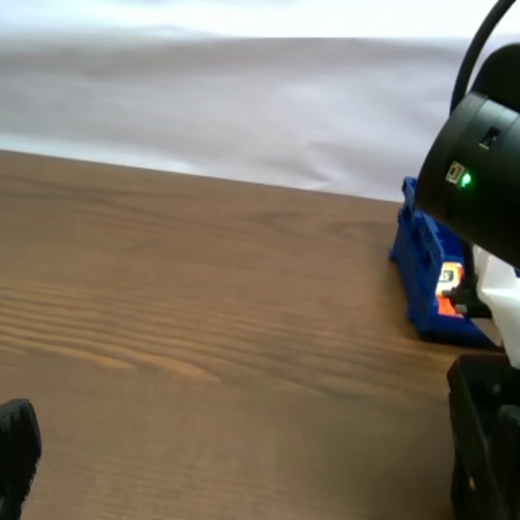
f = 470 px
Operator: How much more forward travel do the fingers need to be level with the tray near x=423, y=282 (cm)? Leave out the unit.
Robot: 27.4
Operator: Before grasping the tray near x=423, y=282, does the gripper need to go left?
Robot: no
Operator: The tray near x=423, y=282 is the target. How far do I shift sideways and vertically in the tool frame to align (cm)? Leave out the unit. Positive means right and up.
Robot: (12.2, -11.4)
